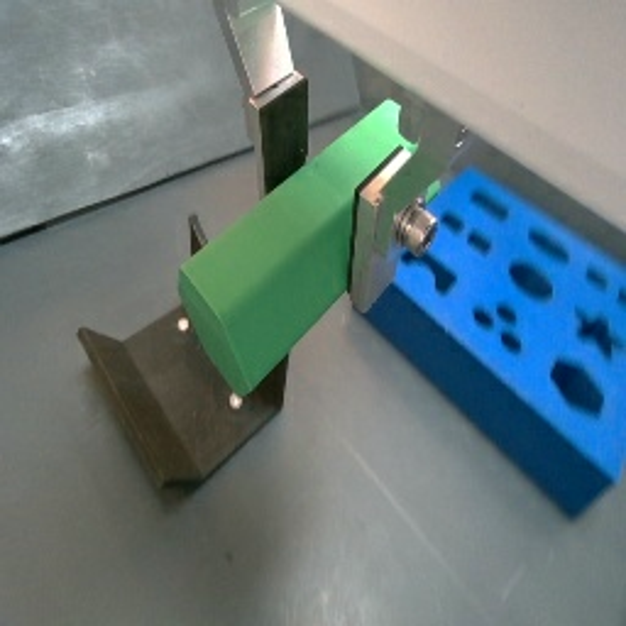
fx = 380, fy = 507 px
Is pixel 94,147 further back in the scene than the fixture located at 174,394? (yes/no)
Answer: Yes.
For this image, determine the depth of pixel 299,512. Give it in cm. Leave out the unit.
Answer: 27.0
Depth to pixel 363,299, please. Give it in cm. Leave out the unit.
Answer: 14.9
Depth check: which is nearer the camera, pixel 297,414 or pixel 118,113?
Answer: pixel 297,414
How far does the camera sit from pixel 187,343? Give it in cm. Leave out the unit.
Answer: 32.5
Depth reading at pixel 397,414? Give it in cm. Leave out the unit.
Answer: 32.7
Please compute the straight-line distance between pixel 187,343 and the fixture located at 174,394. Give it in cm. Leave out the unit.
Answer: 3.9
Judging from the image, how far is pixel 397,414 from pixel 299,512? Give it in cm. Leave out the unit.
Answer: 10.8
